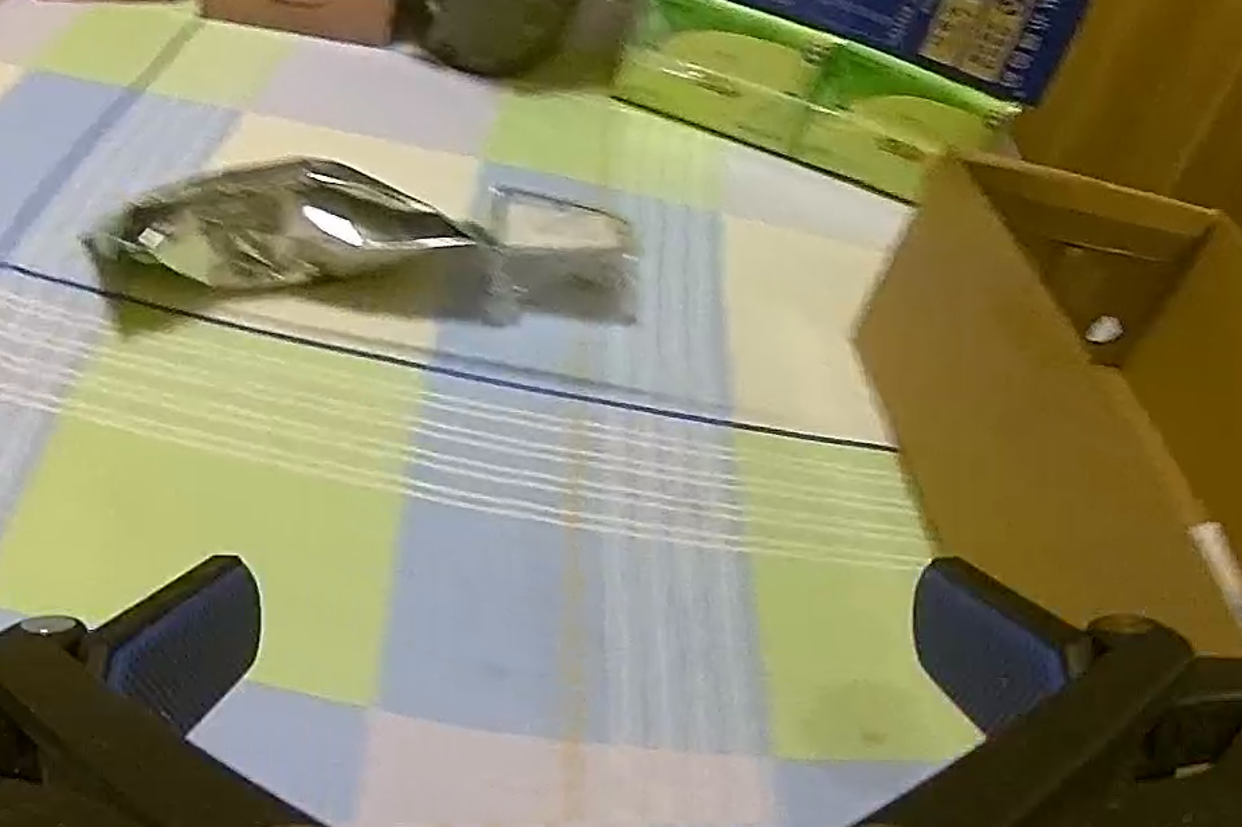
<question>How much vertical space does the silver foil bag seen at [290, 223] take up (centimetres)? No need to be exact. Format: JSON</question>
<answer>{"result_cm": 6}</answer>
